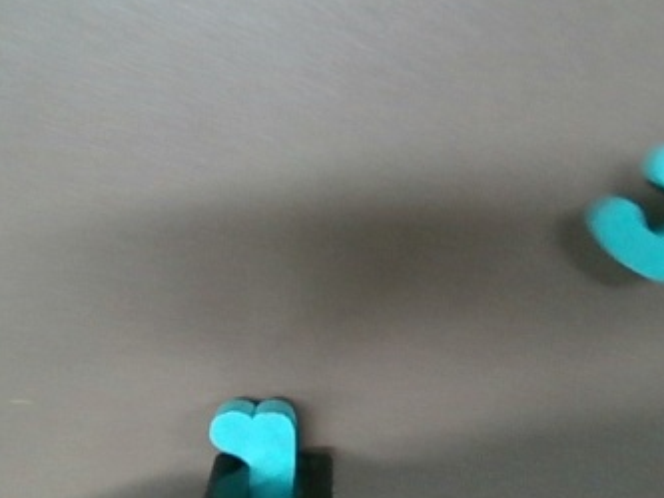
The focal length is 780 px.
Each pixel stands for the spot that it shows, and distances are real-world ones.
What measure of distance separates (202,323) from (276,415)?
0.93 inches

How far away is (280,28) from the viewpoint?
146mm

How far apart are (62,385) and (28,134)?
2.06 inches

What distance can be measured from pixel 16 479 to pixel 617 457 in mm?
125

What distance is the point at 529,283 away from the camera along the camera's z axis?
0.15 meters

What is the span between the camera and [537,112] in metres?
0.15

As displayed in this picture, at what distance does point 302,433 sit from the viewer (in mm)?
161

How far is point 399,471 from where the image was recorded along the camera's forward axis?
0.16 m

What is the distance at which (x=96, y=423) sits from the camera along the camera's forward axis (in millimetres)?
163

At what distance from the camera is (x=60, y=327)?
0.16 metres

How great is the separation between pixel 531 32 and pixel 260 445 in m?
0.10

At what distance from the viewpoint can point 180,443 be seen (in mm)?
163

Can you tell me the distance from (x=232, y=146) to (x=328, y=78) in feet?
0.07

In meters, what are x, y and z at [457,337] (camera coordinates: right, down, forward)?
(0.025, 0.018, 0.156)

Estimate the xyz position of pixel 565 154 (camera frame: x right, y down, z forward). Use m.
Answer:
(0.045, -0.018, 0.148)

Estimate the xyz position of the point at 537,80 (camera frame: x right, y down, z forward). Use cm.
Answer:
(3.9, -3.2, 14.6)

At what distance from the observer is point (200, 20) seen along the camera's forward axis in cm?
14.6

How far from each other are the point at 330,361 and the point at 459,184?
0.04 metres

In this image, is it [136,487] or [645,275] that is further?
[136,487]
